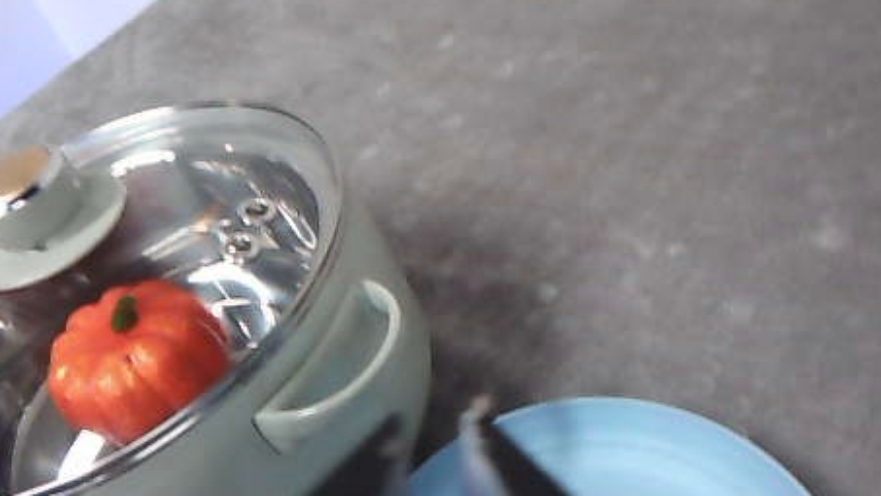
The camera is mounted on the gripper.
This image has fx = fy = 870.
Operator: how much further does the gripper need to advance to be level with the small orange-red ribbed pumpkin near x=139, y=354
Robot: 238mm.
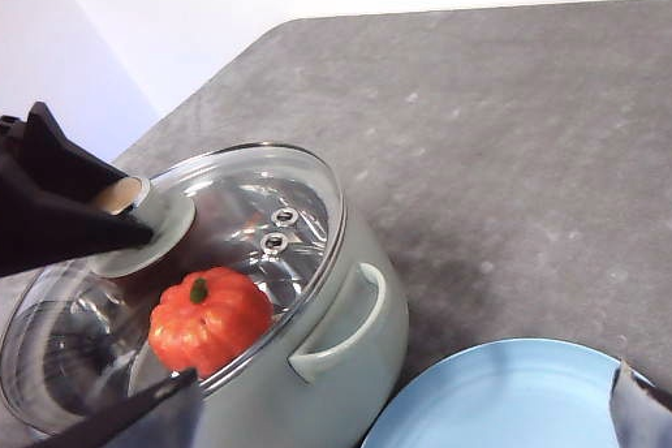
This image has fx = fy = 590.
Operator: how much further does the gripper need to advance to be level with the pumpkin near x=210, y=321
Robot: 233mm.
